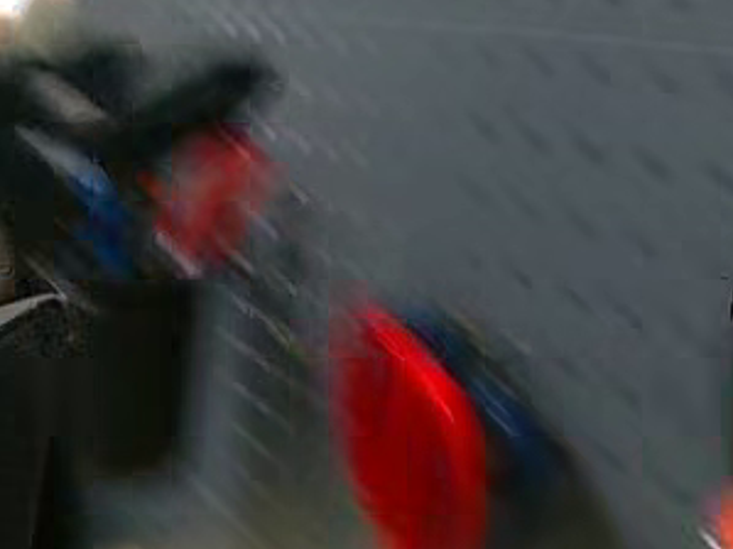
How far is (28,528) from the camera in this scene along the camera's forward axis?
0.091m

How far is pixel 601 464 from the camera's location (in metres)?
0.309

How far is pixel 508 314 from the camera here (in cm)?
33.2

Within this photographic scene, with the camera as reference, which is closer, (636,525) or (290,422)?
(636,525)

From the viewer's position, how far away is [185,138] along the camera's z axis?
31.4cm

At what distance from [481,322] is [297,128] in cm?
13.3

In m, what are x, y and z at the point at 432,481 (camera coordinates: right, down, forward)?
(0.022, 0.071, 0.336)

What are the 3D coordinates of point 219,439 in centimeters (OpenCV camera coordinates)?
(-8.1, 9.1, 53.3)

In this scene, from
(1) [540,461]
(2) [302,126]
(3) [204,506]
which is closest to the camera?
(1) [540,461]

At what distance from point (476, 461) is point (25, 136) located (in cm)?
17.5

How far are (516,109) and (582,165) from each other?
3.2cm

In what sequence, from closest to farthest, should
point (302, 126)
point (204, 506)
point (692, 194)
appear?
point (692, 194) < point (302, 126) < point (204, 506)

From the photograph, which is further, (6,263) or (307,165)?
(307,165)

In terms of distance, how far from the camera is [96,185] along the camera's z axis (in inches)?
11.70

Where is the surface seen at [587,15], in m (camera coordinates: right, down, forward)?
(0.065, -0.076, 0.286)

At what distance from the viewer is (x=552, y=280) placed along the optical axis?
0.314 metres

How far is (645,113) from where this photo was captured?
27.6 centimetres

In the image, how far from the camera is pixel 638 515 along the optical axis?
0.987 feet

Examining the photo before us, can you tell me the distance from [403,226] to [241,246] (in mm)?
129

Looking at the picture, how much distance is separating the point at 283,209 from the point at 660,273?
0.670 ft

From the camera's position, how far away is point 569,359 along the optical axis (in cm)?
31.3

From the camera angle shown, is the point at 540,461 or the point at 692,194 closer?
the point at 692,194

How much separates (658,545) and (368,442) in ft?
0.365
